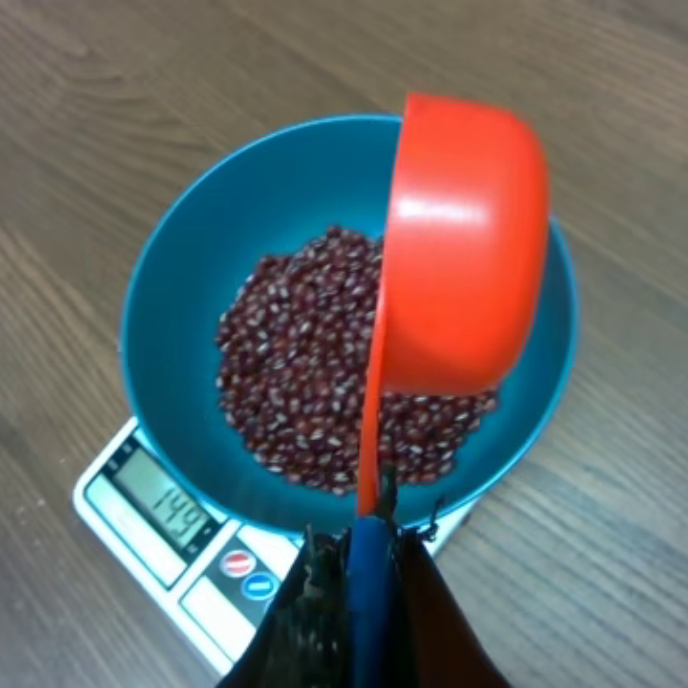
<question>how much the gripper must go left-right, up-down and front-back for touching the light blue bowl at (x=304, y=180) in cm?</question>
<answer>3.6 cm left, 2.2 cm up and 20.9 cm forward to reach the light blue bowl.</answer>
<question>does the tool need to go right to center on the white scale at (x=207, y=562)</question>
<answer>no</answer>
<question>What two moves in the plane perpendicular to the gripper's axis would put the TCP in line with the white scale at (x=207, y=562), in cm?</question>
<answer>To center the white scale at (x=207, y=562) on the tool axis, the gripper moves 8.1 cm left and 13.7 cm down.</answer>
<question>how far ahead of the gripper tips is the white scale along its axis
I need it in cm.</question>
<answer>It's 14.2 cm.</answer>
